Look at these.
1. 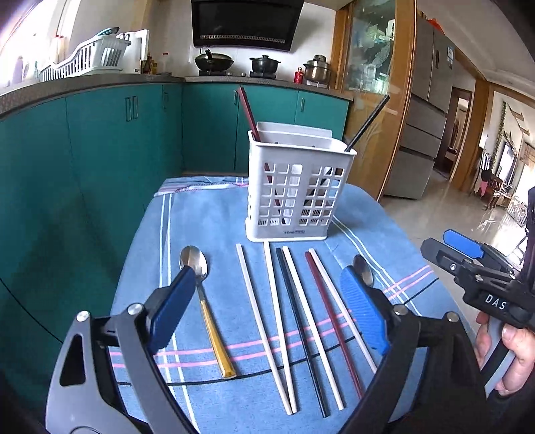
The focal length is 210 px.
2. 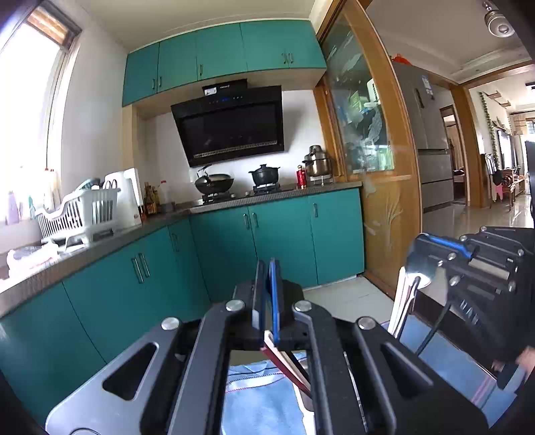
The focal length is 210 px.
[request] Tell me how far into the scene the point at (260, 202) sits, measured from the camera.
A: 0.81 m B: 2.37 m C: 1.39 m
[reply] C
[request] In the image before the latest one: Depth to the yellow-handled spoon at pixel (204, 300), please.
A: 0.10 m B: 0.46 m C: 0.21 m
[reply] C
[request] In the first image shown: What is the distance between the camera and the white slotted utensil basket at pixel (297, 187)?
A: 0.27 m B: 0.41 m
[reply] A
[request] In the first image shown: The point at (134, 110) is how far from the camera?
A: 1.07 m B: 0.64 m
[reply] B
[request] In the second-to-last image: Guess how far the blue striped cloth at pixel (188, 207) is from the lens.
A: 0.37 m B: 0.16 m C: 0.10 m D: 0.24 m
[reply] A
